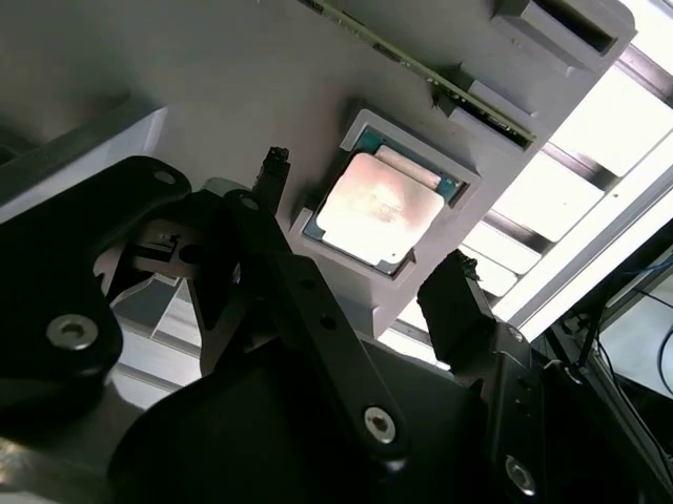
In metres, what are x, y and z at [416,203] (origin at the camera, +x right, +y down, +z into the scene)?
(0.033, -0.019, 0.170)

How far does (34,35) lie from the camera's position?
0.513 ft

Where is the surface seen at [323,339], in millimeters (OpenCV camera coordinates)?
(-2, 16, 74)

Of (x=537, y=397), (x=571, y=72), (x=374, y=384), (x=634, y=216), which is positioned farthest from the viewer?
(x=634, y=216)

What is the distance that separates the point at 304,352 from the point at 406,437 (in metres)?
0.022

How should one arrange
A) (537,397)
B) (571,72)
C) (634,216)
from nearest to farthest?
(537,397) → (571,72) → (634,216)

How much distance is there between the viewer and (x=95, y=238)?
3.01 inches

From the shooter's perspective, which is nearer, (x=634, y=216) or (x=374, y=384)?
(x=374, y=384)

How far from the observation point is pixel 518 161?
0.174 m

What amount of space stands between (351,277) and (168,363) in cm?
13.4

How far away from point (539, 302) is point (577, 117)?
3.93 inches

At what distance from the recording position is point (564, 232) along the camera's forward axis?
20.1cm

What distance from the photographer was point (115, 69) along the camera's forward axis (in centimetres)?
16.1

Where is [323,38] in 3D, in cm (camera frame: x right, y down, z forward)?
(-0.4, -7.8, 15.3)

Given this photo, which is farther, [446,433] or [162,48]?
[162,48]

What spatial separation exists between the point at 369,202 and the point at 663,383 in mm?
1546

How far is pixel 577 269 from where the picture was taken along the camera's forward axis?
0.212 metres

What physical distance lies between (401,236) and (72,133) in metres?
0.125

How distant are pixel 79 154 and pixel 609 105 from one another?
0.195 meters

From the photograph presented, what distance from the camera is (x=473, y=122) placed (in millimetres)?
143

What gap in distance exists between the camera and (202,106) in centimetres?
16.8

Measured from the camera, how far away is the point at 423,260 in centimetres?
20.3

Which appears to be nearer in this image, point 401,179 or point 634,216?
point 401,179
